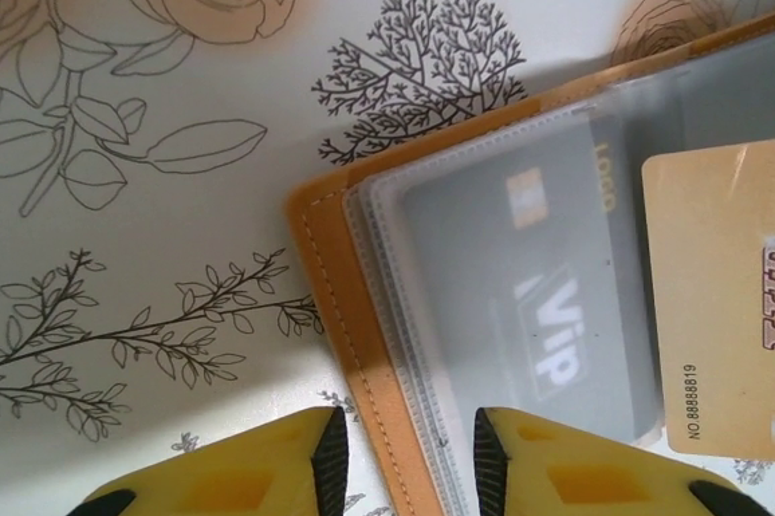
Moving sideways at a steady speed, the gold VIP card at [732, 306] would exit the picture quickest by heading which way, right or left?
right
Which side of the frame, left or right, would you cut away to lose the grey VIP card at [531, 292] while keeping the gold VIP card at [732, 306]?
left
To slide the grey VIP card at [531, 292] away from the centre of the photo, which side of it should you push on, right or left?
left
